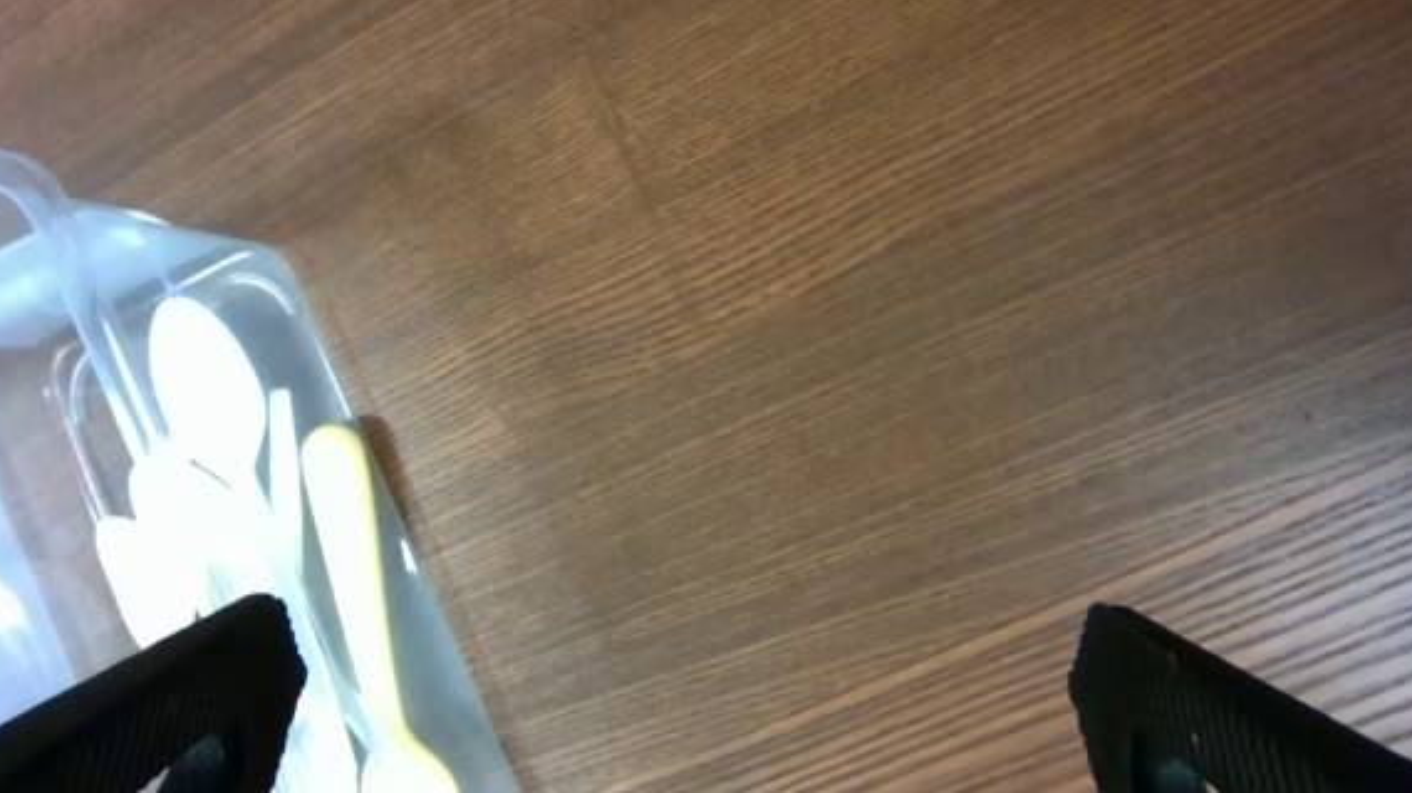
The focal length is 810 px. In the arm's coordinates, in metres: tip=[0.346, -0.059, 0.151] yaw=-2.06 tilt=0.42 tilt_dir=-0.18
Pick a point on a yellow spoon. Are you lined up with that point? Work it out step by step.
Yellow spoon: pixel (353, 529)
Spot straight below the gripper: (755, 442)
Error right in the image ~ -0.130 m
Error up in the image ~ -0.032 m
Image right, in the arm's axes = (cos(yaw), sin(yaw)) = (cos(-2.06), sin(-2.06)) = (-0.470, -0.883)
Image up, in the arm's axes = (-sin(yaw), cos(yaw)) = (0.883, -0.470)
Move = error right * image right + error up * image up = -0.130 * (-0.470, -0.883) + (-0.032) * (0.883, -0.470) = (0.033, 0.130) m
New position = tip + move = (0.346, -0.059) + (0.033, 0.130) = (0.379, 0.071) m
Length of the move = sqrt(0.033**2 + 0.130**2) = 0.134 m
Lined up (within 0.02 m)? 0.134 >= 0.02, so no
